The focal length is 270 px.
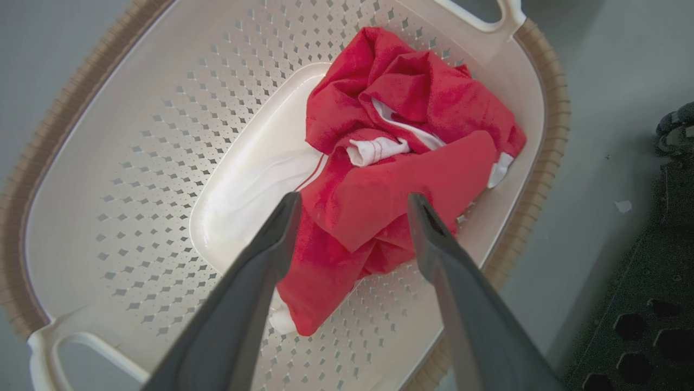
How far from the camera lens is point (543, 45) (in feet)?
0.506

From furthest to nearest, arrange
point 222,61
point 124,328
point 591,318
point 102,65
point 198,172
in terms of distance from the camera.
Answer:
point 591,318 → point 198,172 → point 222,61 → point 124,328 → point 102,65

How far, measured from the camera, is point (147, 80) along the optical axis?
0.149 meters

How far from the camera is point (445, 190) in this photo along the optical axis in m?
0.171

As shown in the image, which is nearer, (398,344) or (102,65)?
(102,65)

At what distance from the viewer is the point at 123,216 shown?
173 millimetres

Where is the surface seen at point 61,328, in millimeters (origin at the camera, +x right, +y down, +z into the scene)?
(-144, 71, 123)

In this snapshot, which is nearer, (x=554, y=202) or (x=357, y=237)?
(x=357, y=237)

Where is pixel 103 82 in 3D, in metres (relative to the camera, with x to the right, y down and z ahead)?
(-0.124, -0.053, 0.128)

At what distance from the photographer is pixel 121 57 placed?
0.426ft

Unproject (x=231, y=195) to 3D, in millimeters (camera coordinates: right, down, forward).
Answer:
(-114, 9, 260)

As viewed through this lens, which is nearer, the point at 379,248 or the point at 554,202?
the point at 379,248

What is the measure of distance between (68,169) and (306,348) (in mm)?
199

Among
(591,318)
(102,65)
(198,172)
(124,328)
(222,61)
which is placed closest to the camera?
(102,65)

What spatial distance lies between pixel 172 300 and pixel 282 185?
12.7 cm

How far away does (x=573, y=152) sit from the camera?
31.6 cm

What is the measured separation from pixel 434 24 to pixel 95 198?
24.9 cm

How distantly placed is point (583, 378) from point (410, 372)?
25.6cm

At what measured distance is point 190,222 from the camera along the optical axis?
233mm

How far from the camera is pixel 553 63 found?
15.4cm

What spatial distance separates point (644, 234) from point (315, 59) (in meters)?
0.434

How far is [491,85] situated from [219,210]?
0.259 meters

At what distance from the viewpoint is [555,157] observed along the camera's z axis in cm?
15.4
